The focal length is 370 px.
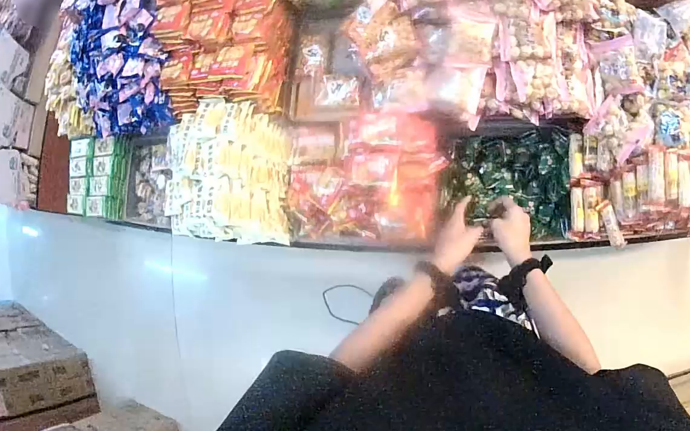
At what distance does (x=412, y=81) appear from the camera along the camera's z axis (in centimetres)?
62.6

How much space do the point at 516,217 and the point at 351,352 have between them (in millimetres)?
366

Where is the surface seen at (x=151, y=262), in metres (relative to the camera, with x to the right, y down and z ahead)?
(-1.157, 0.319, 1.984)

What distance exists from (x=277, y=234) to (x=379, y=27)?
0.461 meters

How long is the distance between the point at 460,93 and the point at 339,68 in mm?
291

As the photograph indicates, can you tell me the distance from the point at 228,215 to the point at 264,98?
0.786ft

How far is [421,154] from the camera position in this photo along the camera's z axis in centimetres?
63.7

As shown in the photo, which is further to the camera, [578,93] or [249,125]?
[249,125]

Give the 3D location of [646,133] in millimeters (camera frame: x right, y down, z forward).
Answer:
(555, -133, 509)

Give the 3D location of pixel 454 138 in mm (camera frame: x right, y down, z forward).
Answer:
(220, -154, 715)

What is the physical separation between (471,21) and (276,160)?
1.588ft

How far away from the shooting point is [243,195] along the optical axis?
69.9 cm

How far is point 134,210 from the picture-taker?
1.035 metres

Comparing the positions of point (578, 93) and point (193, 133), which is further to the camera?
point (193, 133)

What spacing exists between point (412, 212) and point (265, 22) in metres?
0.460

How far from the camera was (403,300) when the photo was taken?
0.519m

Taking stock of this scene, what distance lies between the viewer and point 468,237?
0.607 m

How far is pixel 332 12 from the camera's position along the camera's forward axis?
0.712 m

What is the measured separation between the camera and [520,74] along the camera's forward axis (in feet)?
1.773

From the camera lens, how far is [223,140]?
27.47 inches

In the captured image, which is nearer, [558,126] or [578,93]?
[578,93]
